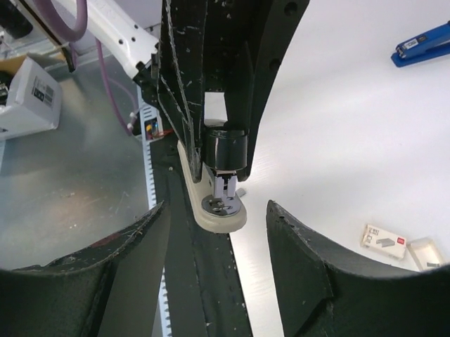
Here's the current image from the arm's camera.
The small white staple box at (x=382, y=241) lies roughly 33.5cm from the fingertips.
